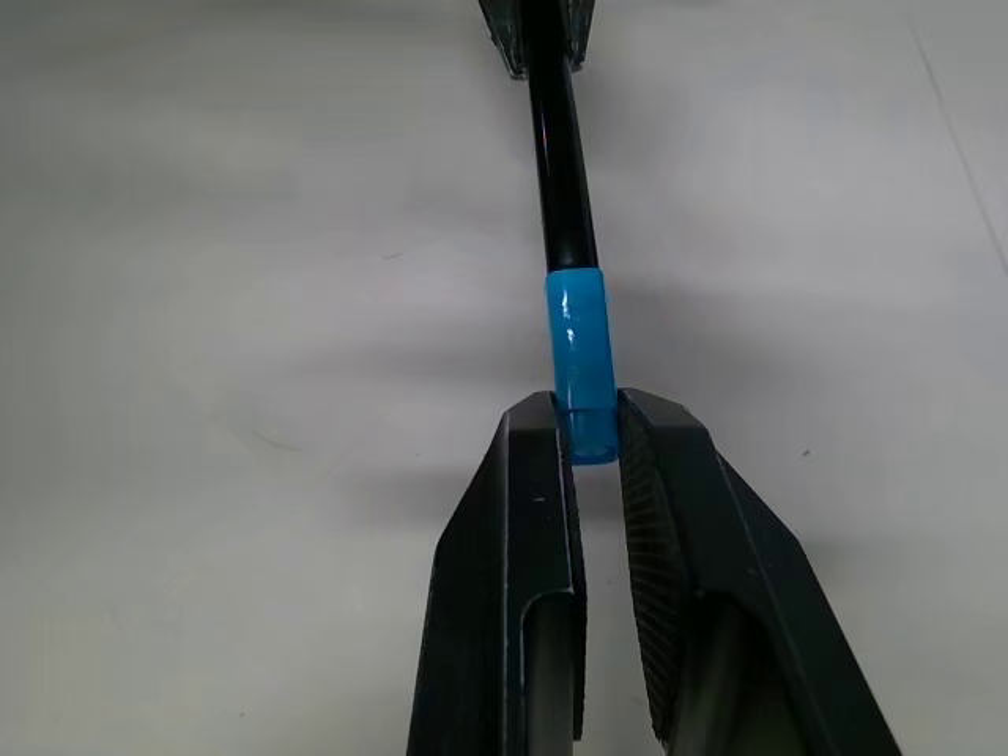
Guess how far the shaft is from the lens. No need to be exact. -> 0.11 m
Please tell me how long the light-blue cap is. No need to be exact. -> 0.03 m
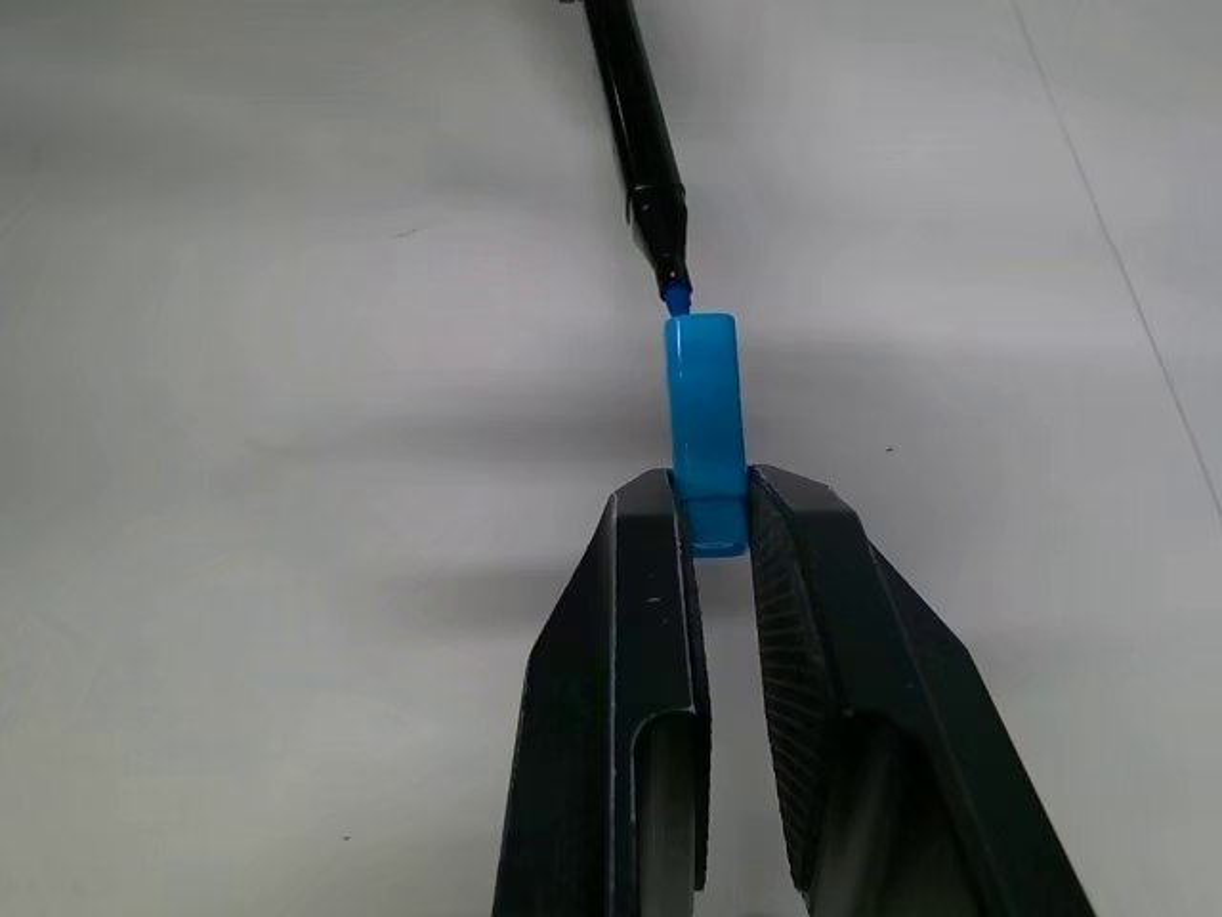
Guess how far the cap is from the lens. No need to be exact. -> 0.10 m
Please tell me how long the cap is. No need to be exact. -> 0.03 m
